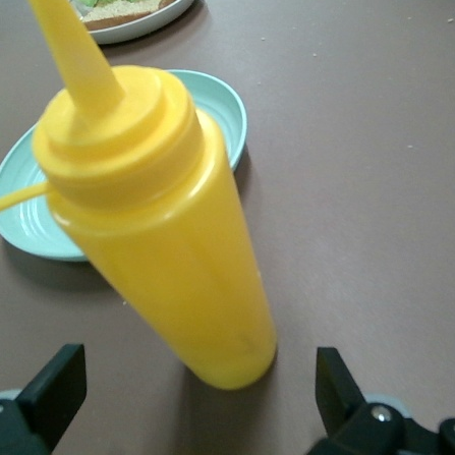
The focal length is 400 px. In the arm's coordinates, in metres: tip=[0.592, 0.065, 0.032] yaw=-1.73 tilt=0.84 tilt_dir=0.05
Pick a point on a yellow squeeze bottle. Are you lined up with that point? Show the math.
Yellow squeeze bottle: pixel (133, 160)
Spot straight below the gripper: (204, 355)
Error right in the image ≈ 0.017 m (measured in the arm's xy plane; from this camera angle, the point appears left of the landing spot)
Error up in the image ≈ -0.002 m
Image right, in the arm's axes = (cos(yaw), sin(yaw)) = (cos(-1.73), sin(-1.73)) = (-0.159, -0.987)
Image up, in the arm's axes = (-sin(yaw), cos(yaw)) = (0.987, -0.159)
Move = error right * image right + error up * image up = 0.017 * (-0.159, -0.987) + (-0.002) * (0.987, -0.159) = (-0.005, -0.016) m
New position = tip + move = (0.592, 0.065) + (-0.005, -0.016) = (0.587, 0.049) m
Length of the move = sqrt((-0.005)^2 + (-0.016)^2) = 0.017 m
Lined up (within 0.02 m)? 0.017 < 0.02, so yes
